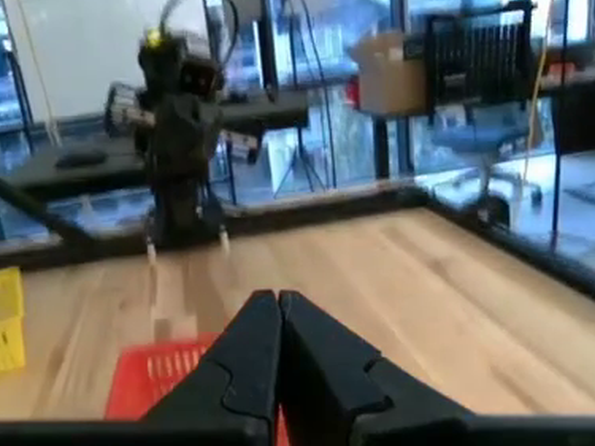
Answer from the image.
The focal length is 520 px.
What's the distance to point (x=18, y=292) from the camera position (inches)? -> 19.8 in
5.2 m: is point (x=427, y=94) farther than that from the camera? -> No
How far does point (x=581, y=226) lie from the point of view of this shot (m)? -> 3.039 m
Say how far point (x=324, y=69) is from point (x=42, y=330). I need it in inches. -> 131.7 in
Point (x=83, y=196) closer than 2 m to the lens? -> Yes
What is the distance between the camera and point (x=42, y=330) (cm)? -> 52.7 cm
